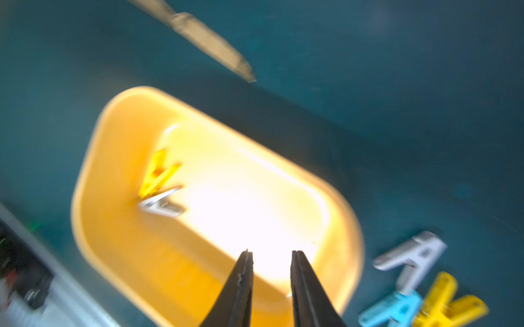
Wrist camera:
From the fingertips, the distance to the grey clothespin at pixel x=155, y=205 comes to 19.0cm.
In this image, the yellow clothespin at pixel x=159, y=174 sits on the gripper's left.
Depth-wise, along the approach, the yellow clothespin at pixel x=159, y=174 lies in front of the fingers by 13.4cm.
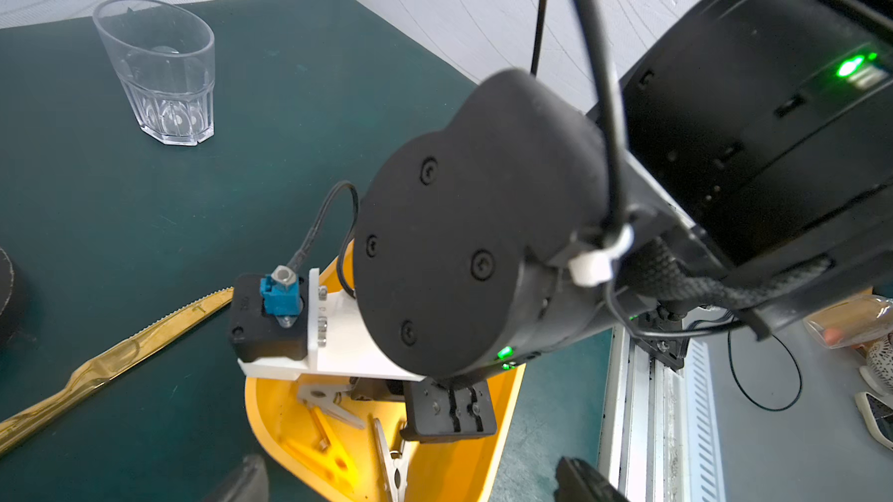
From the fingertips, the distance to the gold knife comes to 23.6cm.
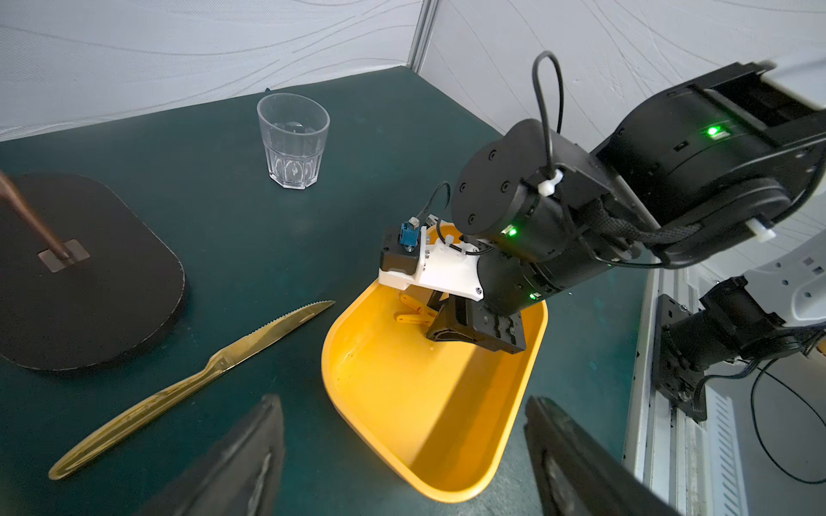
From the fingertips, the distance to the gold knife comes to 24.8cm.
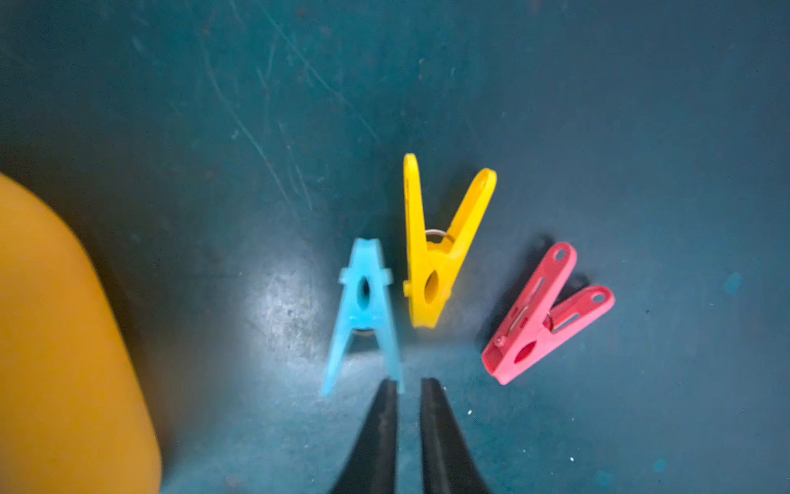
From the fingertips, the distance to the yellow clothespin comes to 4.7cm.
